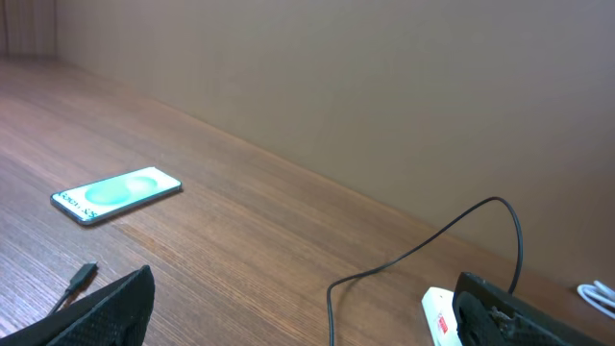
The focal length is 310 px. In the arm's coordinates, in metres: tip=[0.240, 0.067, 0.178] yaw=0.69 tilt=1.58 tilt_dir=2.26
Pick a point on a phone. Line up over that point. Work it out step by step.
Phone: pixel (94, 201)
Where the gripper would land: below the image
Gap right in the image ~ -0.209 m
Gap up in the image ~ 0.253 m
Image right, in the arm's axes = (cos(yaw), sin(yaw)) = (cos(0.69), sin(0.69)) = (0.771, 0.637)
Image up, in the arm's axes = (-sin(yaw), cos(yaw)) = (-0.637, 0.771)
Move = gap right * image right + gap up * image up = -0.209 * (0.771, 0.637) + 0.253 * (-0.637, 0.771) = (-0.322, 0.062) m
Goal = tip + move = (0.240, 0.067) + (-0.322, 0.062) = (-0.082, 0.129) m
Distance to move = sqrt((-0.322)**2 + 0.062**2) = 0.328 m
Already lined up (within 0.02 m)? 0.328 >= 0.02, so no
